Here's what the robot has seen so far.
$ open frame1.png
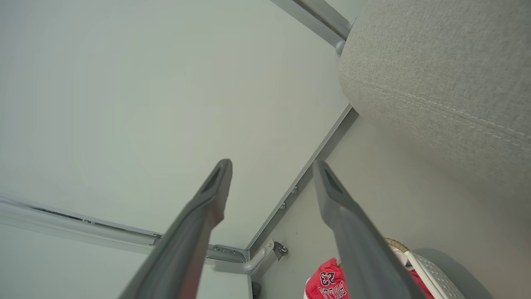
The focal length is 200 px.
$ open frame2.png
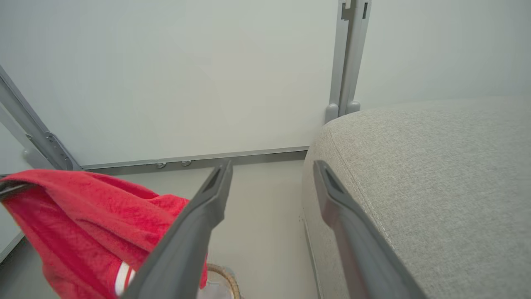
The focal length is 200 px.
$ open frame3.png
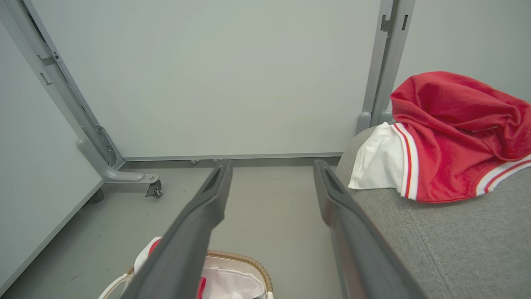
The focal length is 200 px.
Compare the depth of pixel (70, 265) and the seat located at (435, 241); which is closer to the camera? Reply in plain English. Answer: The closer one is the seat located at (435, 241).
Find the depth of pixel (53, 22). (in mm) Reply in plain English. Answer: Estimated at 571 mm.
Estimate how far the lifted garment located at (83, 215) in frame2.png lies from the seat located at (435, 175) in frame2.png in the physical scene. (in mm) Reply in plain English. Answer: That's roughly 372 mm.
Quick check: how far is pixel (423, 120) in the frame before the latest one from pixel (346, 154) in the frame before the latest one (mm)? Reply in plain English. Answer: The distance is about 134 mm.
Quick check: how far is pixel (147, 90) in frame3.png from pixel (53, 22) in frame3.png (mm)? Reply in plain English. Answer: Roughly 329 mm in a straight line.
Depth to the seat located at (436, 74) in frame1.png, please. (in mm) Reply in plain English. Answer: It's about 192 mm away.
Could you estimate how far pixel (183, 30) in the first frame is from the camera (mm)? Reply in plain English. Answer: Depth: 554 mm.
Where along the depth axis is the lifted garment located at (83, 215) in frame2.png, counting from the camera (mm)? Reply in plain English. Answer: Estimated at 185 mm.
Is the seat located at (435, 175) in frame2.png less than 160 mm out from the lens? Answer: no
